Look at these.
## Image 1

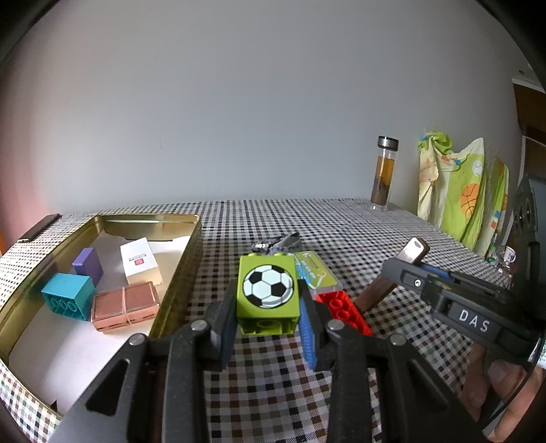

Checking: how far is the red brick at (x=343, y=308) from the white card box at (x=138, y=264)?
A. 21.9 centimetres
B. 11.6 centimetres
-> A. 21.9 centimetres
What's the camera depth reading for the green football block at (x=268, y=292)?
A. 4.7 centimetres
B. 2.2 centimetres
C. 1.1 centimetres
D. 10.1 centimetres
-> D. 10.1 centimetres
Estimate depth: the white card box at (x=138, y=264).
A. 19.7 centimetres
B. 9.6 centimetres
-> A. 19.7 centimetres
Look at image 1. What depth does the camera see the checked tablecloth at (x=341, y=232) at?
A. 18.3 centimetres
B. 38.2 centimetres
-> B. 38.2 centimetres
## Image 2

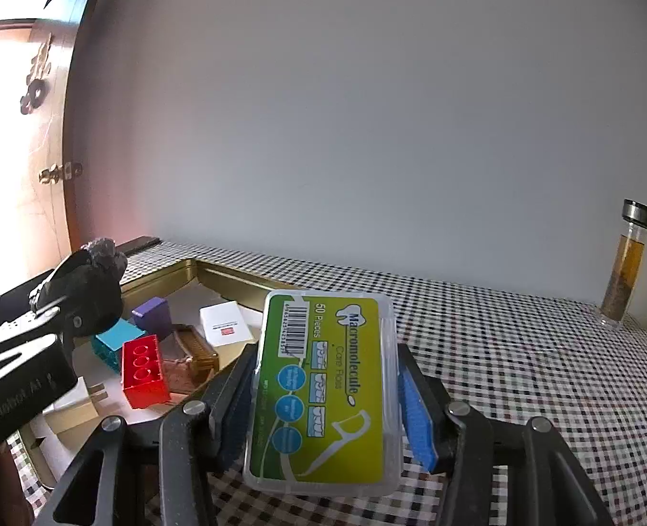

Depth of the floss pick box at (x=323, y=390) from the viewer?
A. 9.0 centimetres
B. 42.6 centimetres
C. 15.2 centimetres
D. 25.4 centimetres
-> A. 9.0 centimetres
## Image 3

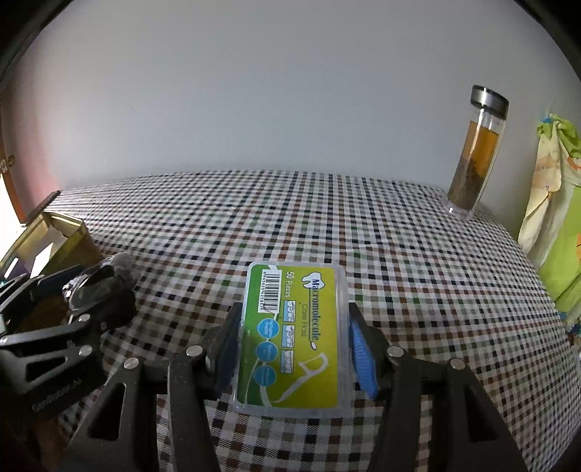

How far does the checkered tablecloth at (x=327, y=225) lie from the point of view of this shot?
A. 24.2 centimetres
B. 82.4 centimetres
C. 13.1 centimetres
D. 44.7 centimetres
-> A. 24.2 centimetres
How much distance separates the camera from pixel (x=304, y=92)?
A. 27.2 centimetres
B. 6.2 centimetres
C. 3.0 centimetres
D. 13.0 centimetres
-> A. 27.2 centimetres
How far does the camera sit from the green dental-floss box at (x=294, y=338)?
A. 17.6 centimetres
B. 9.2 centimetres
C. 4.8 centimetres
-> B. 9.2 centimetres
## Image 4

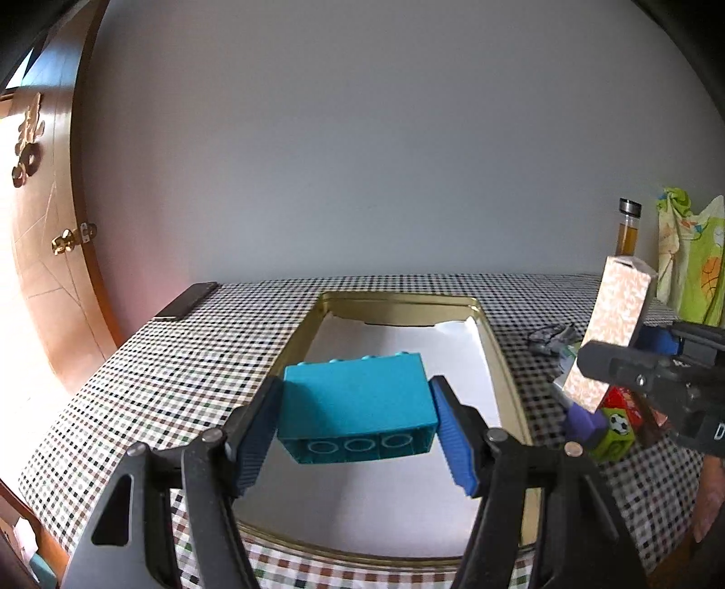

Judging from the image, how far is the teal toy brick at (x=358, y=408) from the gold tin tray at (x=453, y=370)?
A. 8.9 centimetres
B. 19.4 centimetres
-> B. 19.4 centimetres
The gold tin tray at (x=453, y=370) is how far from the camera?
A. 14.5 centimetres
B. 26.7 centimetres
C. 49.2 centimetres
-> B. 26.7 centimetres
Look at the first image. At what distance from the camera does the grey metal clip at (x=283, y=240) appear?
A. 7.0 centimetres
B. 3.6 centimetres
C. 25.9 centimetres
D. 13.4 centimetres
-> C. 25.9 centimetres
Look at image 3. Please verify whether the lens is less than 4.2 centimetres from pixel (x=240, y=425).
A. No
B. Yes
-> A. No
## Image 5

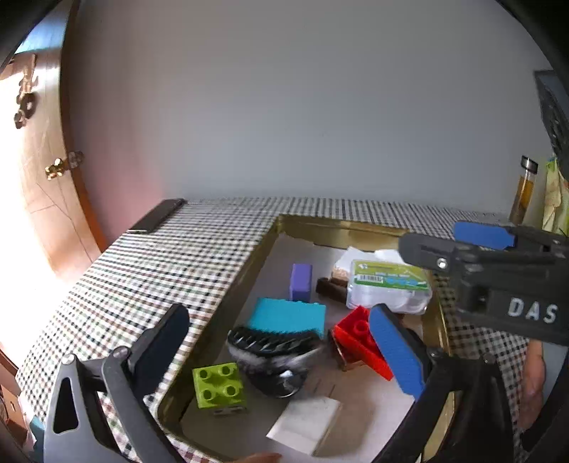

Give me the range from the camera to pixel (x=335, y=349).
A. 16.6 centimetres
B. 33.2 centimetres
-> A. 16.6 centimetres
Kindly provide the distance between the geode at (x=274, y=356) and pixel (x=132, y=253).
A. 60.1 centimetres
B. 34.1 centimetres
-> B. 34.1 centimetres
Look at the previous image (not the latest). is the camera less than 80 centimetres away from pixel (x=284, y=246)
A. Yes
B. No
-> A. Yes
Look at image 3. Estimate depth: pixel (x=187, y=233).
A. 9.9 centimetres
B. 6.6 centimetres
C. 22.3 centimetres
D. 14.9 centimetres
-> C. 22.3 centimetres
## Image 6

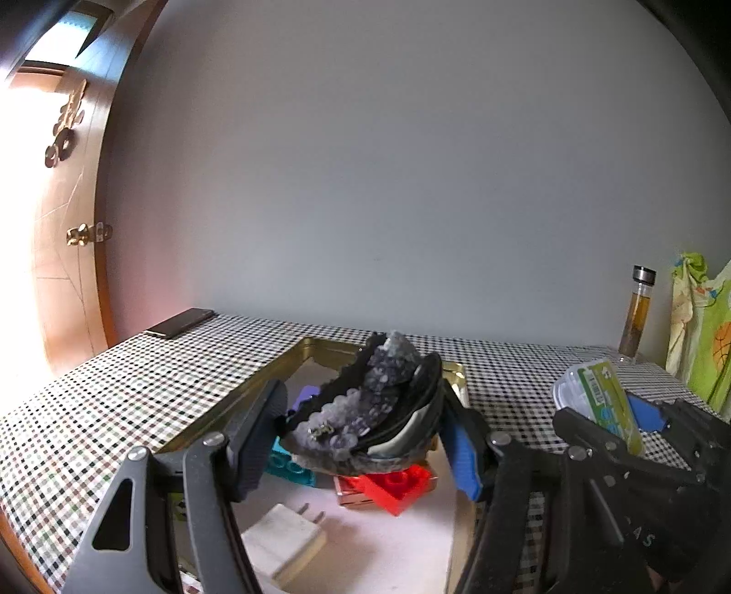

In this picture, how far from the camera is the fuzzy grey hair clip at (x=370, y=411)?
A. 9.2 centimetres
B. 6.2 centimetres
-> A. 9.2 centimetres
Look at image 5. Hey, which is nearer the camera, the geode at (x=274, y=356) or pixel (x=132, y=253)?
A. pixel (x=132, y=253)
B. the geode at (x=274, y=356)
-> B. the geode at (x=274, y=356)
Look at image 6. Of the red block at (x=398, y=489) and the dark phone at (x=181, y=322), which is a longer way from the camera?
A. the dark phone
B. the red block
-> A. the dark phone
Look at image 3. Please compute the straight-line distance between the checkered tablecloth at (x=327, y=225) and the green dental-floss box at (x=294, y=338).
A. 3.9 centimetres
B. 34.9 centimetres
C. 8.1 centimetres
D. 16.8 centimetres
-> D. 16.8 centimetres
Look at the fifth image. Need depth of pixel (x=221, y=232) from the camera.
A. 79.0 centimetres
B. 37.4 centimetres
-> B. 37.4 centimetres
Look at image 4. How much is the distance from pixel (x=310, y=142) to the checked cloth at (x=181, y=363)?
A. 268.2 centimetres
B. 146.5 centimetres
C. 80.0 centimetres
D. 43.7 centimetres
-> D. 43.7 centimetres
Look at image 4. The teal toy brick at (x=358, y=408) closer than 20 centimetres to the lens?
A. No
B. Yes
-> B. Yes
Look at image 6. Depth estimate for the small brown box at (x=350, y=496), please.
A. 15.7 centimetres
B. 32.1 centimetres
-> A. 15.7 centimetres
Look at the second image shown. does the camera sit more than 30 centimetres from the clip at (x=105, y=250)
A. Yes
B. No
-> B. No
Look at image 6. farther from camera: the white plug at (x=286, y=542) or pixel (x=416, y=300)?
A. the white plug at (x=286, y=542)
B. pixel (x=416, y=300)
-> B. pixel (x=416, y=300)
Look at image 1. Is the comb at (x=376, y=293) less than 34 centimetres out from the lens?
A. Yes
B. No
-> A. Yes
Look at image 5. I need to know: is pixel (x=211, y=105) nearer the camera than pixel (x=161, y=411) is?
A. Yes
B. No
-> B. No
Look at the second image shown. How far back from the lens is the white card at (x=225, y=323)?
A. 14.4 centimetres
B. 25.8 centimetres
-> B. 25.8 centimetres
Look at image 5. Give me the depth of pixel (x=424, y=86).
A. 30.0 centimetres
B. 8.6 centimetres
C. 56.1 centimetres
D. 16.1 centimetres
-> A. 30.0 centimetres
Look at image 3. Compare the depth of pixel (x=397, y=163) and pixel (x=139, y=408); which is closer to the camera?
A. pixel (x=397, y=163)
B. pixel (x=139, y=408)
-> B. pixel (x=139, y=408)
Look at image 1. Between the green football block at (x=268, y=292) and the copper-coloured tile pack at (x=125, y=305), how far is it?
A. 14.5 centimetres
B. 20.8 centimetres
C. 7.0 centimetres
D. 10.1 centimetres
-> A. 14.5 centimetres
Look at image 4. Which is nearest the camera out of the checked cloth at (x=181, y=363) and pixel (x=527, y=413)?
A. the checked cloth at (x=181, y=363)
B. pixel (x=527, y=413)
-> B. pixel (x=527, y=413)
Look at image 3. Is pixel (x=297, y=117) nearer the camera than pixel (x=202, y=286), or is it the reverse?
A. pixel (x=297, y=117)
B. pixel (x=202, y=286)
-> B. pixel (x=202, y=286)
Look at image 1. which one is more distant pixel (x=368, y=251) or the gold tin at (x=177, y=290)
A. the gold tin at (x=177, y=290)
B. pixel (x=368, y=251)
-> B. pixel (x=368, y=251)
